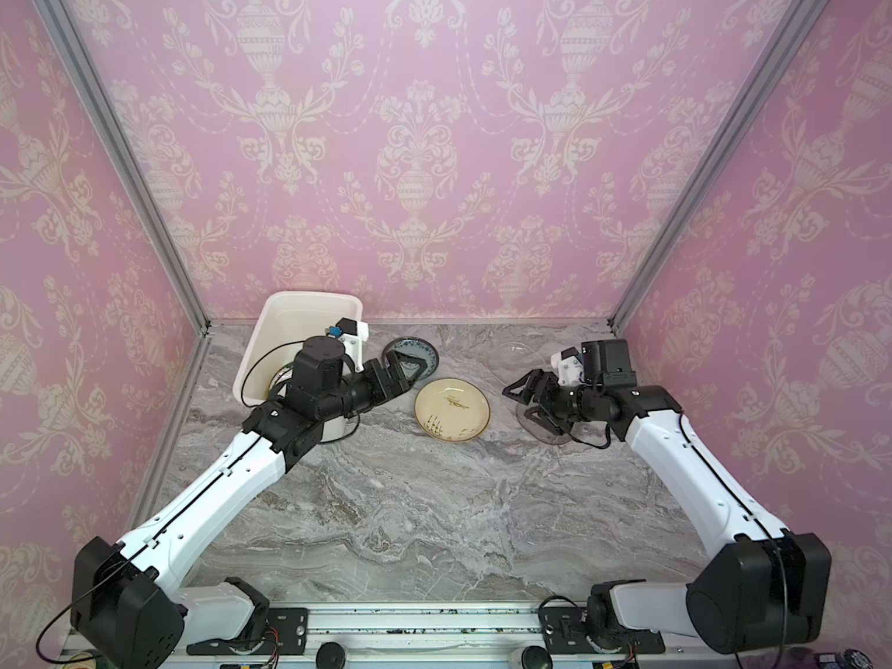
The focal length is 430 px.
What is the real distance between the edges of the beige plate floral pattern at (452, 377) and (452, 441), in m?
0.16
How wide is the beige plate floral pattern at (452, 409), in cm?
17.6
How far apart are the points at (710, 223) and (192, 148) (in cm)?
110.9
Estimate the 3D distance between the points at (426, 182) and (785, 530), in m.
0.82
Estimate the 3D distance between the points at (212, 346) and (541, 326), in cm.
92.8
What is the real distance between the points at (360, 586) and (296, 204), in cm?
81.5
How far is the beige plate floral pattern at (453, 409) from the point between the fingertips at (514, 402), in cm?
23.5
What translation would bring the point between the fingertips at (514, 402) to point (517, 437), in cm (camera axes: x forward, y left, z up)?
17.2, -5.6, -9.7
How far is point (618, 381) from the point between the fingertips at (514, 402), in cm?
22.0
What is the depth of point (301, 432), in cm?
54.9
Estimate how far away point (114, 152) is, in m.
0.86
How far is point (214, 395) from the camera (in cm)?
108.3
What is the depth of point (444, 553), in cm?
84.2
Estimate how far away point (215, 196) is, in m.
0.98
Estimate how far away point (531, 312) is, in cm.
126.1
